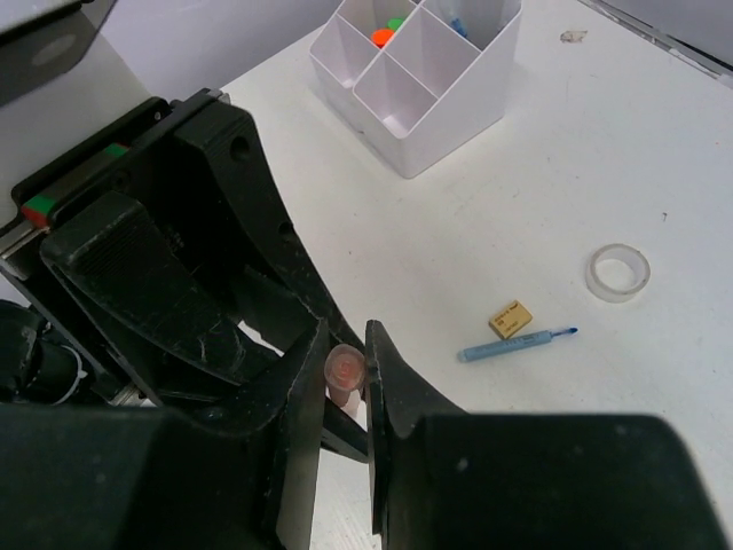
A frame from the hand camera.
The estimated depth of pixel x=548, y=164 from the camera is 48 cm.
The camera sees pixel x=606, y=304 at a depth of 40 cm.
The range from the camera to pixel x=147, y=33 is 56 cm.
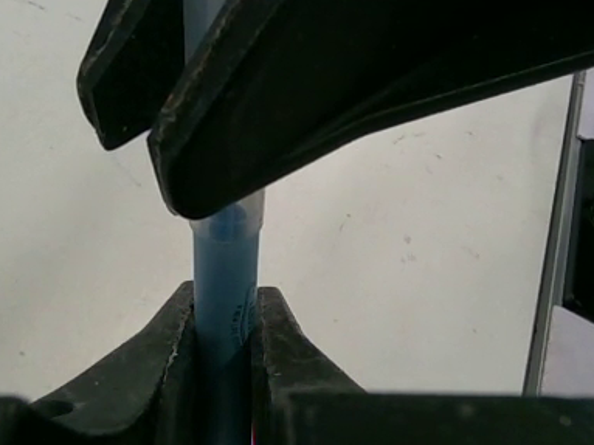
The estimated depth of pixel x=431, y=137 from the camera is 54 cm.
The camera sees pixel x=196, y=324 at a depth of 11 cm.
The range from the camera to pixel x=47, y=64 is 46 cm.
